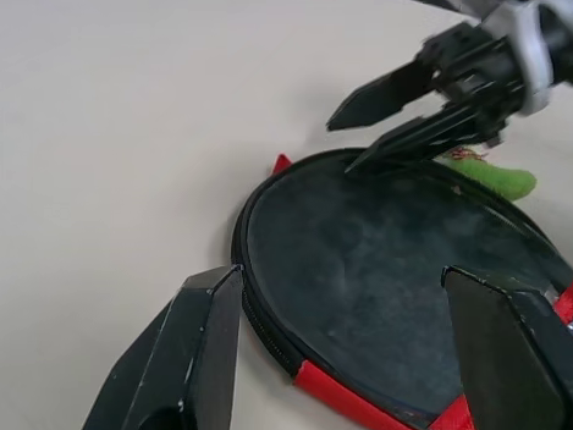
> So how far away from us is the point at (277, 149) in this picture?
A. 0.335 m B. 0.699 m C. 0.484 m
A
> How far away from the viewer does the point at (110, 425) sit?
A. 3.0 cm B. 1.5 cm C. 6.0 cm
C
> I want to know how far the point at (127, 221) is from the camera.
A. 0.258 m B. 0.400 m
A
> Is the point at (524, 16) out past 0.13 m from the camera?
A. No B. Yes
B
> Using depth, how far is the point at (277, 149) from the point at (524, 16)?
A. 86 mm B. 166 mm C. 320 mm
B
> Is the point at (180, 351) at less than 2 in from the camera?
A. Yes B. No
B
